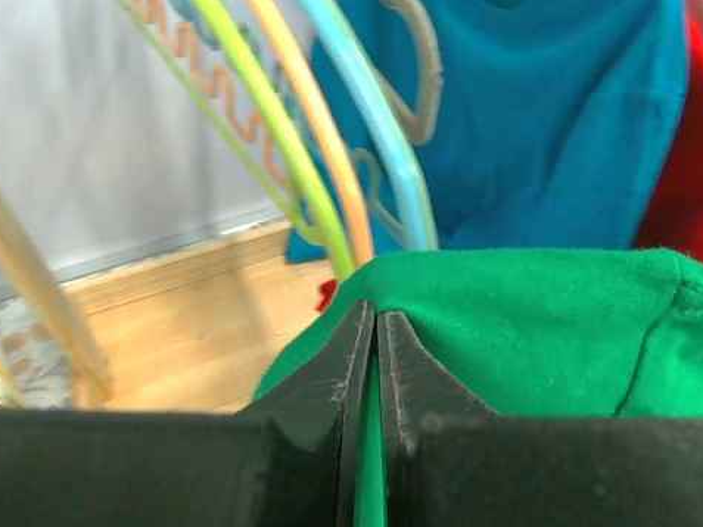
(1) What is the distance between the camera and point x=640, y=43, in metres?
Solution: 0.333 metres
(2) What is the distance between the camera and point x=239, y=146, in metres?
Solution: 0.356 metres
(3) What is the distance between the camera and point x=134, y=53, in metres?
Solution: 0.617 metres
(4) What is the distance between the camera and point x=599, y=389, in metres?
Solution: 0.142 metres
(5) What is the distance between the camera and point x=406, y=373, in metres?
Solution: 0.096 metres
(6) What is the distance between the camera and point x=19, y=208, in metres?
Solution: 0.698 metres
